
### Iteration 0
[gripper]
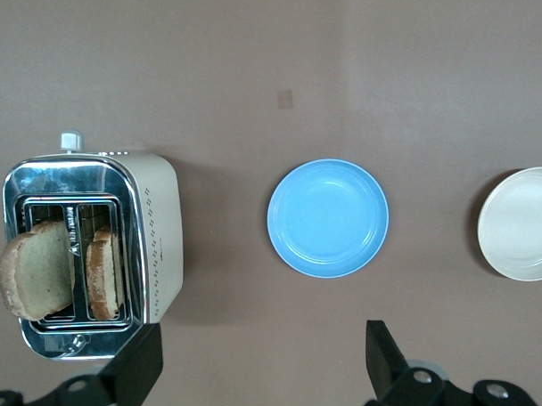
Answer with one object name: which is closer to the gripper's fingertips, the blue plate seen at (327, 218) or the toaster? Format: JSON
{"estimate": "toaster"}

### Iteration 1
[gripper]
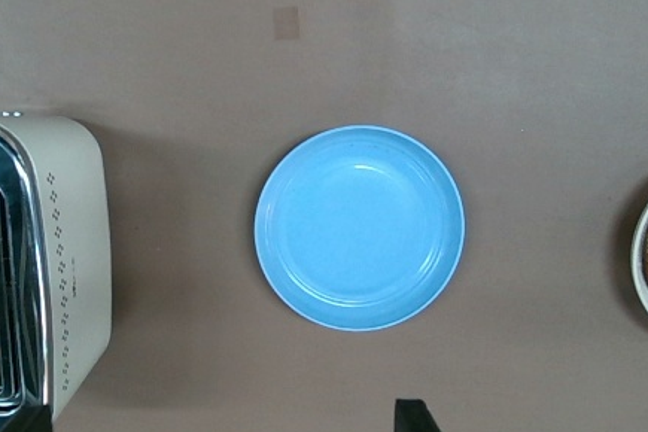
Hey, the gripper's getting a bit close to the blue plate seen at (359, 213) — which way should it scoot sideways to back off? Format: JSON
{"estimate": "left"}
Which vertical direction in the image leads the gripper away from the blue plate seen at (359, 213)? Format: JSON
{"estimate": "down"}
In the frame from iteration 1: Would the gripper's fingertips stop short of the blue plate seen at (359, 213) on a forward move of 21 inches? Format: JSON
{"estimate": false}
